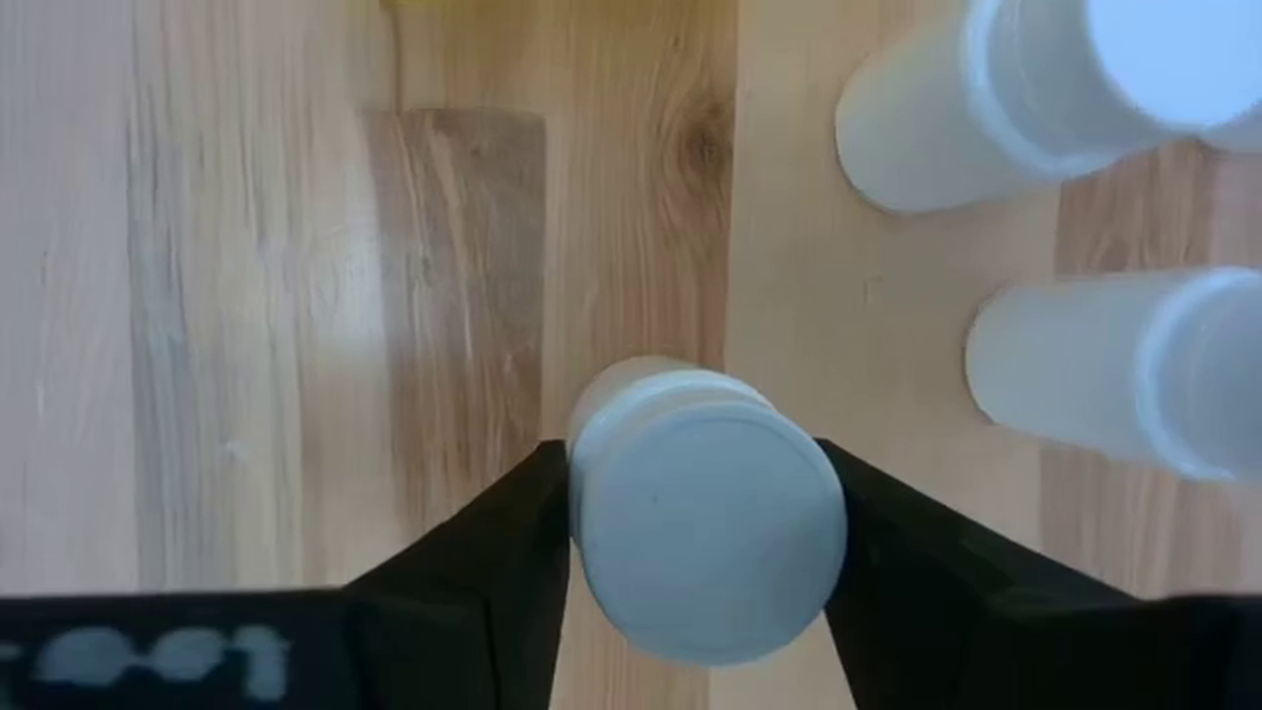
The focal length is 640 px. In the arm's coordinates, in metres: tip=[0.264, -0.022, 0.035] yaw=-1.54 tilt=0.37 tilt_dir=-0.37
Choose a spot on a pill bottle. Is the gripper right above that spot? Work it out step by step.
Pill bottle: at (702, 517)
Where the gripper would land: (695, 473)
Offset right in the picture ≈ -0.005 m
Offset up in the picture ≈ -0.001 m
Picture right, in the arm's axes = (cos(yaw), sin(yaw)) = (cos(-1.54), sin(-1.54)) = (0.031, -1.000)
Picture up, in the arm's axes = (-sin(yaw), cos(yaw)) = (1.000, 0.031)
Move = offset right × picture right + offset up × picture up = -0.005 × (0.031, -1.000) + (-0.001) × (1.000, 0.031) = (-0.001, 0.005) m
Target = tip + move = (0.264, -0.022) + (-0.001, 0.005) = (0.263, -0.017) m
Distance to move = √((-0.001)² + 0.005²) = 0.005 m
Lined up (within 0.02 m)? 0.005 < 0.02, so yes
